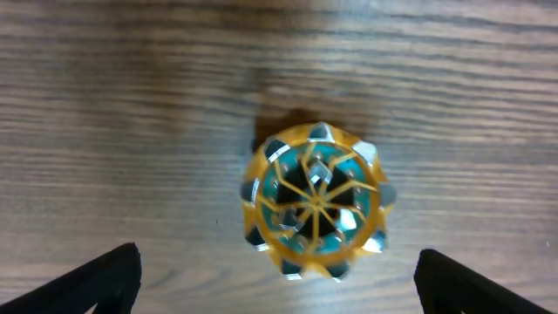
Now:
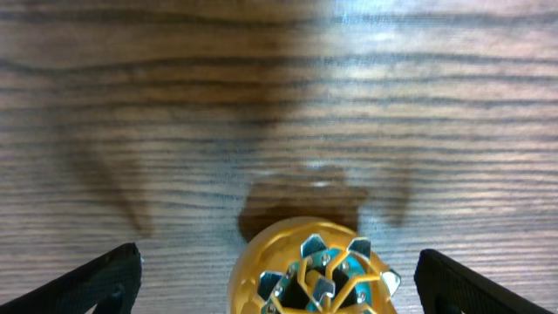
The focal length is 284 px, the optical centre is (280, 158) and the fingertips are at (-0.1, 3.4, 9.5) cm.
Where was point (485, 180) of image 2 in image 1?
[502, 109]
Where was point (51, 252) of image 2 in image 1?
[102, 150]
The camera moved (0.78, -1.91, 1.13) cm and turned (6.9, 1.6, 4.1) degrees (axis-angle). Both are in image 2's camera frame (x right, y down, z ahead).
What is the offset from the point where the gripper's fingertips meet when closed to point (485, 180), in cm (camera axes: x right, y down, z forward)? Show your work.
Same point in image 1: (502, 109)
Lens distortion: small
Corrected for the turn = (502, 109) rotated by (-6.9, -1.6, -4.1) degrees = (483, 129)
Shift in y = 129 - 180 = -51 px
Pixels from centre = 129 - 158 = -29 px
Depth = (focal length * move down - pixels from centre * move ahead) / shift = (284 * (-1.91) - (-29) * 1.13) / (-51) = (-542.44 - (-32.77)) / (-51) = -509.67 / (-51) = 10.0 cm
Right of the camera = (x - centre x) * depth / focal length = (485 - 280) * 10.0 / 284 = 7.2 cm
Down from the camera = (y - centre y) * depth / focal length = (180 - 158) * 10.0 / 284 = 0.8 cm
From the fingertips = (right, down, depth) - fingertips = (7.2, 0.8, 10.0) - (-0.1, 3.4, 9.5) = (7.3, -2.6, 0.5) cm
Is that point where the fingertips would close? no
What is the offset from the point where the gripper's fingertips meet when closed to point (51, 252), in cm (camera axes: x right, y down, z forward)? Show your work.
Same point in image 1: (102, 150)
Lens distortion: small
Corrected for the turn = (102, 150) rotated by (-6.9, -1.6, -4.1) degrees = (91, 198)
Shift in y = 198 - 252 = -54 px
Pixels from centre = 198 - 158 = 40 px
Depth = (focal length * move down - pixels from centre * move ahead) / shift = (284 * (-1.91) - 40 * 1.13) / (-54) = (-542.44 - 45.2) / (-54) = -587.64 / (-54) = 10.9 cm
Right of the camera = (x - centre x) * depth / focal length = (51 - 280) * 10.9 / 284 = -8.8 cm
Down from the camera = (y - centre y) * depth / focal length = (252 - 158) * 10.9 / 284 = 3.6 cm
From the fingertips = (right, down, depth) - fingertips = (-8.8, 3.6, 10.9) - (-0.1, 3.4, 9.5) = (-8.7, 0.2, 1.4) cm
Is that point where the fingertips would close? no
